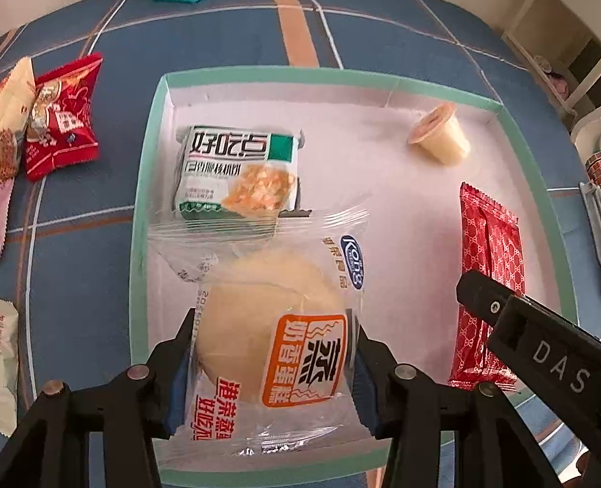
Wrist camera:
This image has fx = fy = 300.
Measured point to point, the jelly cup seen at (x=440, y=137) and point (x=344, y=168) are 7.0 cm apart.
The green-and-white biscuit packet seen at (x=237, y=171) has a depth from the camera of 13.9 cm.
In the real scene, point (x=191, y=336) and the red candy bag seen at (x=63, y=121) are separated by 15.9 cm, point to point.
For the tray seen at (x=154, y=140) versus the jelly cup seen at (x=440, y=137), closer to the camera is the tray.
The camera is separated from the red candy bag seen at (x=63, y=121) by 12.8 cm.
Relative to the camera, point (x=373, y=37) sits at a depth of 24.2 cm.
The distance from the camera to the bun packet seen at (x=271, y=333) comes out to 7.6 cm.
